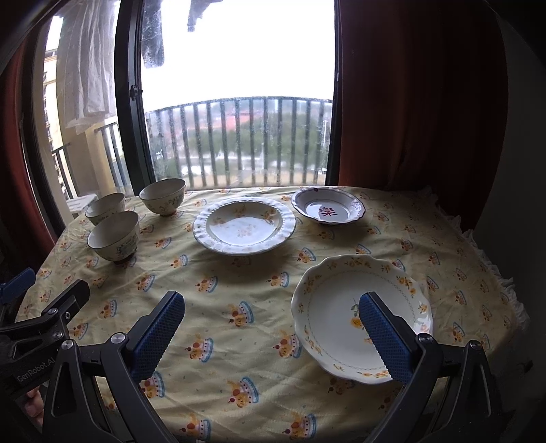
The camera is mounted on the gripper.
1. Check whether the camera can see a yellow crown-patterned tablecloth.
yes
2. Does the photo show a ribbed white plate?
yes
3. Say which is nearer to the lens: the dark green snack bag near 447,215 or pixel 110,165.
no dark green snack bag in view
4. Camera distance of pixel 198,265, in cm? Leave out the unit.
35.5
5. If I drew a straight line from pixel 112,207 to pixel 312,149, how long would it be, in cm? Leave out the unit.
70.0
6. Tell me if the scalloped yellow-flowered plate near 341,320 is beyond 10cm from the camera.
yes
